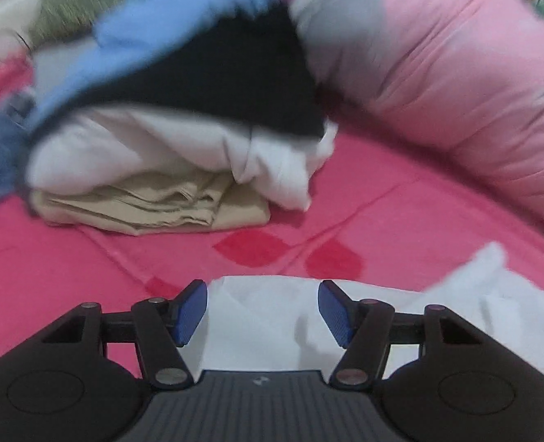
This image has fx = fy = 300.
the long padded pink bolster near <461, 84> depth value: 22.6 cm
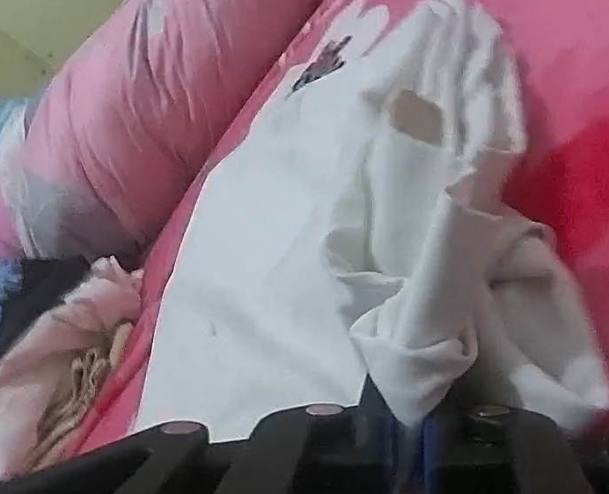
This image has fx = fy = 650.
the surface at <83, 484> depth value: 7.7 cm
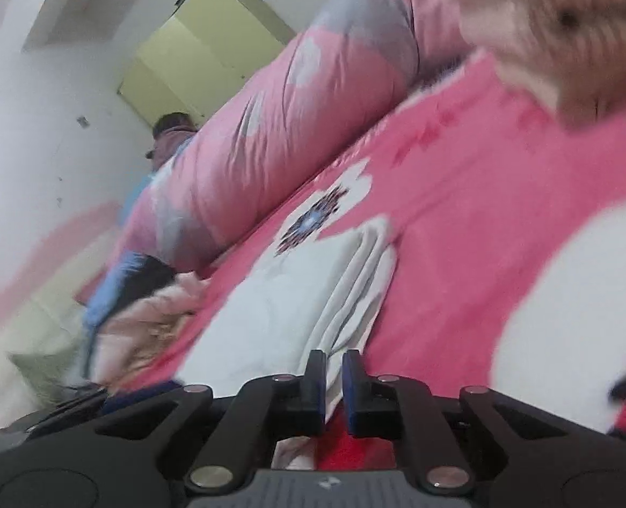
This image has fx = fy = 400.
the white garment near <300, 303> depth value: 26.6 cm
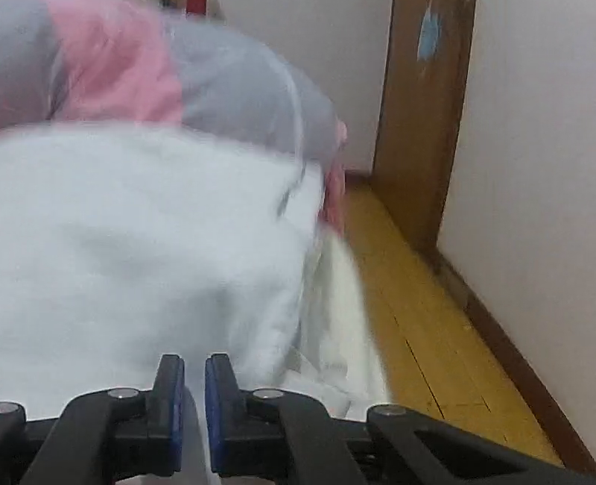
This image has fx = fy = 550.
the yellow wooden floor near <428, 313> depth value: 167.9 cm
